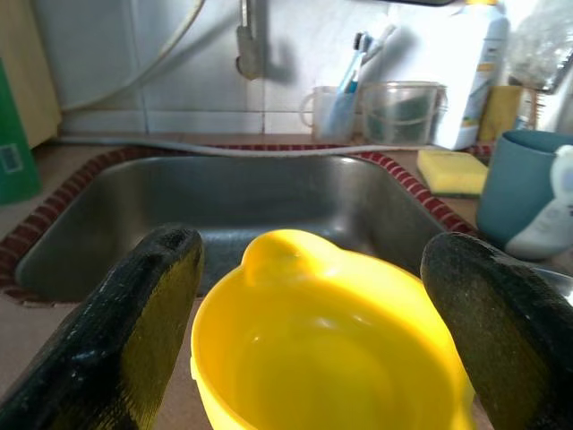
**does pixel (543, 126) sit further than 0.36 m away from the lens**
yes

**How far does the camera sit from pixel (535, 256)?**
approximately 0.296 m

**What's the camera's distance to pixel (180, 125)?**
approximately 0.595 m

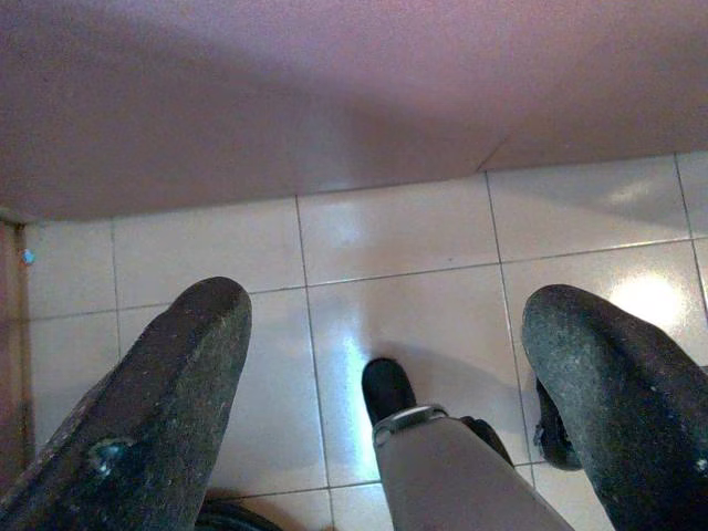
**does pixel (584, 96) sit further than 0.2 m away from the lens**
yes

**How far does the camera sit from pixel (680, 379)?**
approximately 0.064 m

**What's the camera's distance to pixel (21, 221)?**
approximately 0.624 m

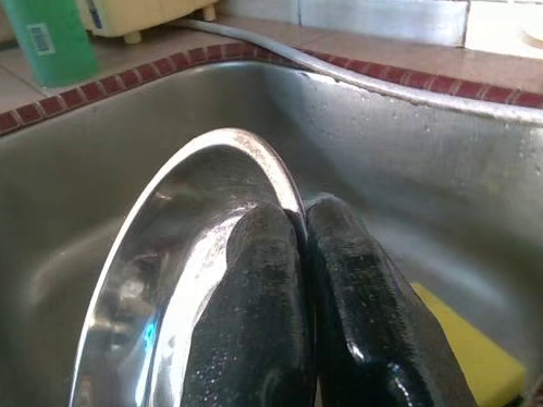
**does pixel (95, 119) sit further than 0.2 m away from the lens**
yes

**How far does the camera sit from pixel (254, 49)?**
approximately 0.444 m

**What's the camera's distance to pixel (385, 307)?**
approximately 0.063 m

